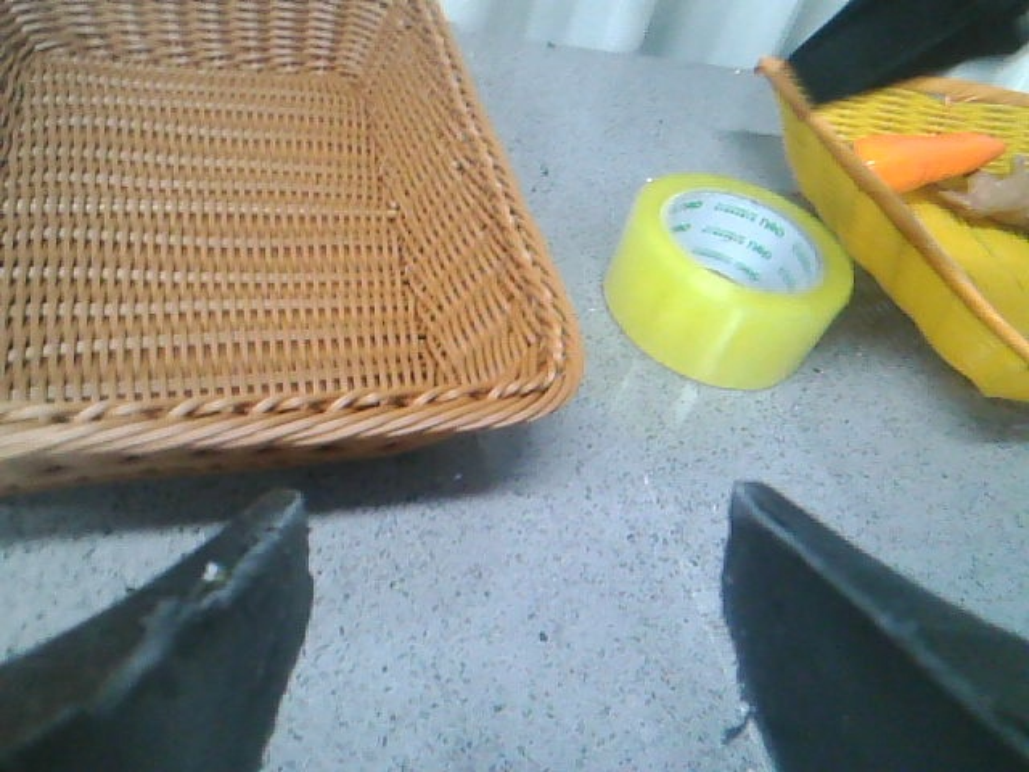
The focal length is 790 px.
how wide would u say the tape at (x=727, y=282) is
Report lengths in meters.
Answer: Roughly 0.103 meters
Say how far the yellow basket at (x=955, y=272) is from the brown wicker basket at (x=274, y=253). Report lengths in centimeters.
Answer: Roughly 31.2 centimeters
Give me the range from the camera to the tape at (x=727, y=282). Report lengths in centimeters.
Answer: Roughly 34.7 centimeters
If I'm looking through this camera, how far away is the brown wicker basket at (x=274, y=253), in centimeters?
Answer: Roughly 34.8 centimeters
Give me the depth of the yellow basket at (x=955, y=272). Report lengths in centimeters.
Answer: Roughly 37.3 centimeters
